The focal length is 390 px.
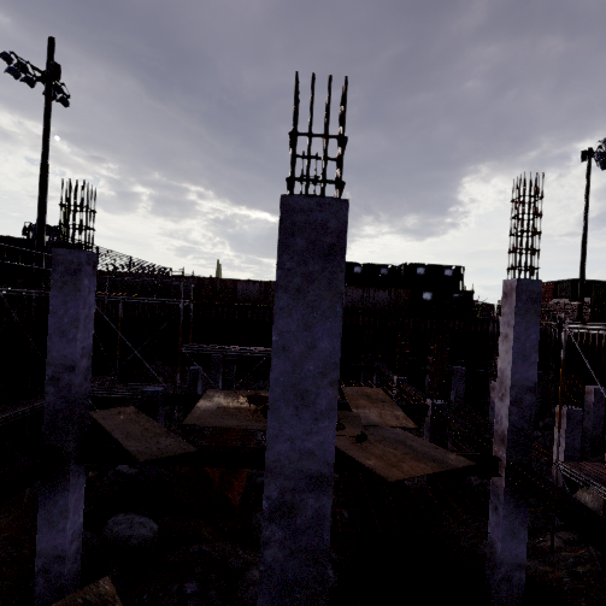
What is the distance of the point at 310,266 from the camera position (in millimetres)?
3381

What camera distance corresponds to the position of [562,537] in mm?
11439

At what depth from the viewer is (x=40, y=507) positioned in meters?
8.29

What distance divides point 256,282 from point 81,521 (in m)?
27.6

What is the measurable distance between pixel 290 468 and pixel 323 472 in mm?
289

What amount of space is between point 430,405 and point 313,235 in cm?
1172

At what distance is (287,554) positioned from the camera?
10.9 ft

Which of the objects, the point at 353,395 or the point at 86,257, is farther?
the point at 353,395

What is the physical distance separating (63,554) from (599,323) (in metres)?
26.6

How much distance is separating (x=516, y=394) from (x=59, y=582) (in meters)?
10.6

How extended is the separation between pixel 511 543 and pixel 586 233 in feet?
76.0

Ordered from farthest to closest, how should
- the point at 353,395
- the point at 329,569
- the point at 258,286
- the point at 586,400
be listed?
the point at 258,286 → the point at 586,400 → the point at 353,395 → the point at 329,569

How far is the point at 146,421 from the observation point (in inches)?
405

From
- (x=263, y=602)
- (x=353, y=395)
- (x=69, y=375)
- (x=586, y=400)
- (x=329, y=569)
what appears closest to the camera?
(x=263, y=602)

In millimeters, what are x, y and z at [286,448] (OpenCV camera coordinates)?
(-140, 1275, 3351)

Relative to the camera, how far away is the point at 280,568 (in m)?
3.33

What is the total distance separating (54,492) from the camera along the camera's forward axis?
829 cm

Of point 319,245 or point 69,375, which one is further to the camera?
point 69,375

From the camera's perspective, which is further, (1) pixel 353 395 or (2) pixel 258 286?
(2) pixel 258 286

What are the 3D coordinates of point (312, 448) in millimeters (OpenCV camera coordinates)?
(92, 1280, 3350)

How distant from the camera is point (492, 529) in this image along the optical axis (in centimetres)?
869

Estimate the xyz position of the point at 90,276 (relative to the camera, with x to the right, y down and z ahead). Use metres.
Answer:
(-4.62, -0.57, 8.76)

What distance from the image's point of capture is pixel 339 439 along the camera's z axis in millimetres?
9422
